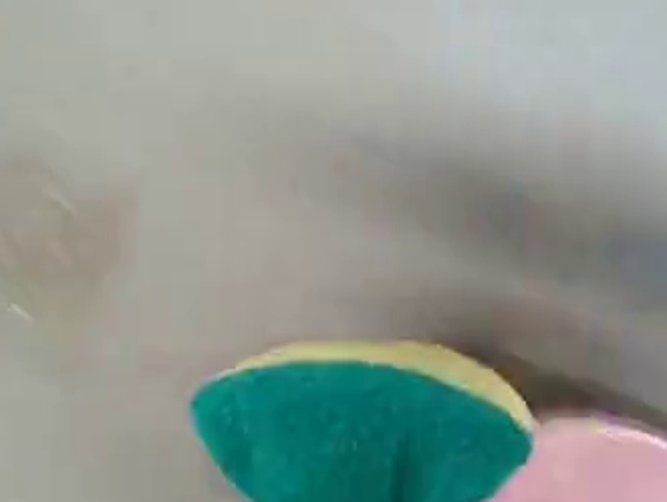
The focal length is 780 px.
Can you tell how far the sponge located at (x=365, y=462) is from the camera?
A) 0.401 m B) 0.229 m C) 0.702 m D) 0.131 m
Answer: D)
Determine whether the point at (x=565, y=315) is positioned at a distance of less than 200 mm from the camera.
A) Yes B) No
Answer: B)
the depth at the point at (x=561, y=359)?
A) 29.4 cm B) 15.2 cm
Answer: A)
